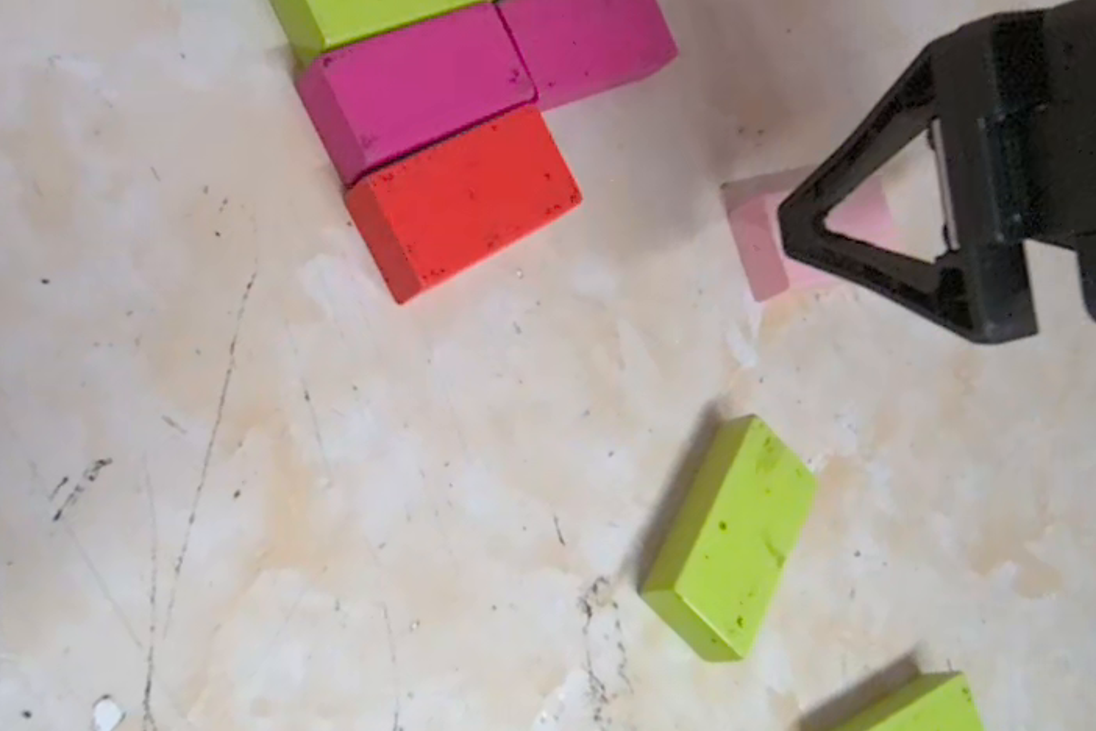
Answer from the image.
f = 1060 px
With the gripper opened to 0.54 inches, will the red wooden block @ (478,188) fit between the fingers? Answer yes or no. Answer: no
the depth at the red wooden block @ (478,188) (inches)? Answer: 10.8 inches
